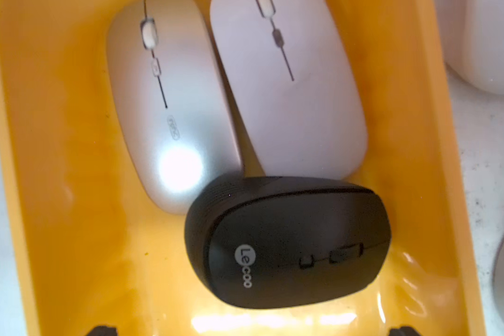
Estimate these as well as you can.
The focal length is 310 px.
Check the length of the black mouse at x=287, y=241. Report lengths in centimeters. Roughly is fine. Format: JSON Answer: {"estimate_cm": 10}
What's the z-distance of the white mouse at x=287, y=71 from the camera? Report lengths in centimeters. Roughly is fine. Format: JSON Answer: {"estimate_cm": 16}
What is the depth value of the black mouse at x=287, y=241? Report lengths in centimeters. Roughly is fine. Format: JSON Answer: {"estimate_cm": 14}
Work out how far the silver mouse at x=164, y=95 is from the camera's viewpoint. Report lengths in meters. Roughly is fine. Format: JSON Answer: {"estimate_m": 0.16}
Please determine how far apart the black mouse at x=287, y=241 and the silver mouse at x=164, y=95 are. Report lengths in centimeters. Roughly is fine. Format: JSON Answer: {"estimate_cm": 9}
